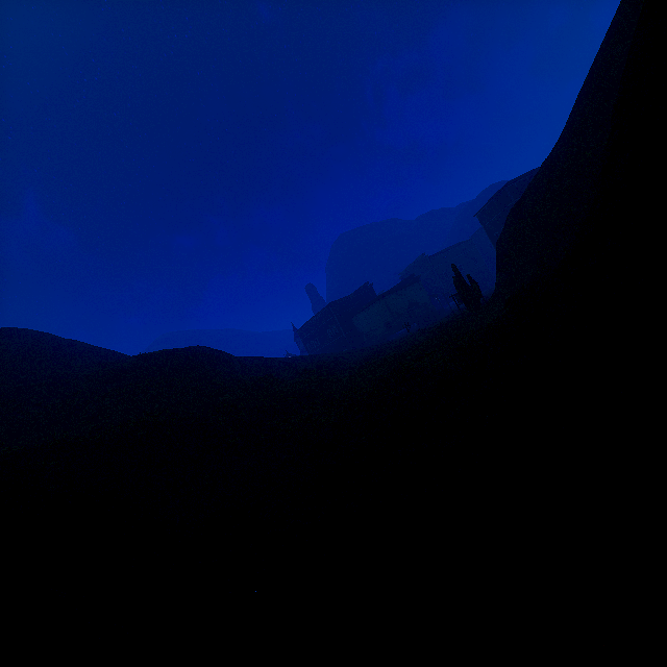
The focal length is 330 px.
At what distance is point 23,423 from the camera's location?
19734 mm

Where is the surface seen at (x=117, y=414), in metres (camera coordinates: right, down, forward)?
(-13.03, 4.87, 20.09)

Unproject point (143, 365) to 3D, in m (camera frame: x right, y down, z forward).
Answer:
(-15.66, 2.62, 27.45)

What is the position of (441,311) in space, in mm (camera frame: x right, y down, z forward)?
(19487, -4048, 60250)

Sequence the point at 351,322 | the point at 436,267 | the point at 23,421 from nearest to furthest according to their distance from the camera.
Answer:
the point at 23,421
the point at 351,322
the point at 436,267

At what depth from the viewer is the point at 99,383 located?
81.7ft

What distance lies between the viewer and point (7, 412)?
20.7 m

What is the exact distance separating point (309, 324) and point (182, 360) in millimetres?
43290

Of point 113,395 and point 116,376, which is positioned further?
point 116,376

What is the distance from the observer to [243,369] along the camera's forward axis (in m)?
36.3

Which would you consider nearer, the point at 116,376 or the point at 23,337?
the point at 116,376

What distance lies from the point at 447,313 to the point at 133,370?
1746 inches

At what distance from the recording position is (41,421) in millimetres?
19922

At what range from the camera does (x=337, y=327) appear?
63.6 metres

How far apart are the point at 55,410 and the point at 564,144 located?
3363 centimetres

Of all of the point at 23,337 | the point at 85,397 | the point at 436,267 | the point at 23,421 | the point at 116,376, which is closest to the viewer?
the point at 23,421

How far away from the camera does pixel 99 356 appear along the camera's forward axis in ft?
118

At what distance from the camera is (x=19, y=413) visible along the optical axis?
20625 mm

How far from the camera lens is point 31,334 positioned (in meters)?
35.8

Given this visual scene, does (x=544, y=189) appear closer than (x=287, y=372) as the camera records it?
Yes

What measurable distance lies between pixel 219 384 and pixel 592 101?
2733 cm

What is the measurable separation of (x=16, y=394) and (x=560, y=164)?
36.6 metres

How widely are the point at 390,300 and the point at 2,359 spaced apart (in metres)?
46.8
